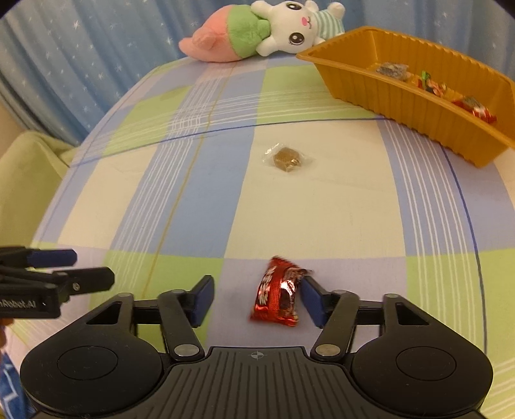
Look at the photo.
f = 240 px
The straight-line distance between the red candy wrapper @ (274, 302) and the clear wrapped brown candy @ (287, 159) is 5.4 inches.
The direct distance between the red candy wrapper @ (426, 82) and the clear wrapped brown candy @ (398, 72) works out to 1.9 inches.
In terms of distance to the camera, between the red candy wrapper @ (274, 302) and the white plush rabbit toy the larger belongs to the white plush rabbit toy.
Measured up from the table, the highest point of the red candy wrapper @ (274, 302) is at 0.7 inches.
